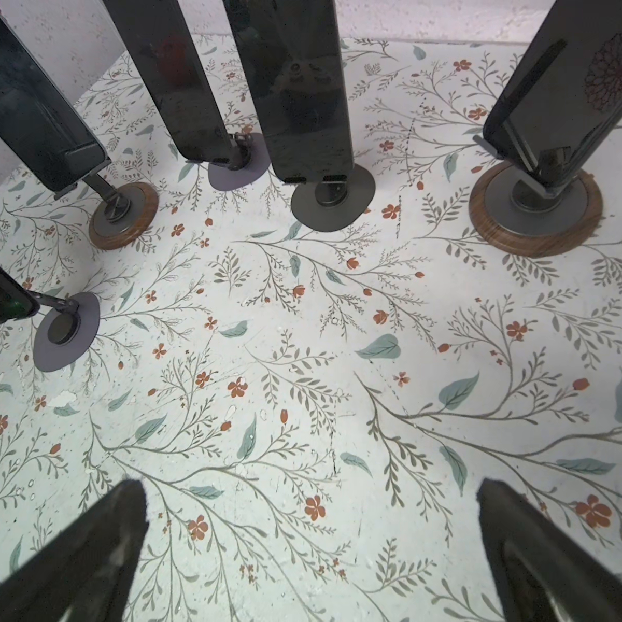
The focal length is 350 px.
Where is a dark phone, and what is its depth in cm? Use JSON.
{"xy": [284, 31], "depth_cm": 22.4}
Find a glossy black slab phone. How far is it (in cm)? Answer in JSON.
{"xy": [149, 22], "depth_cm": 27.5}
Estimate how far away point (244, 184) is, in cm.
39.4
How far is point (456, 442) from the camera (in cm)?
22.8
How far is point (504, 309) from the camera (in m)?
0.257
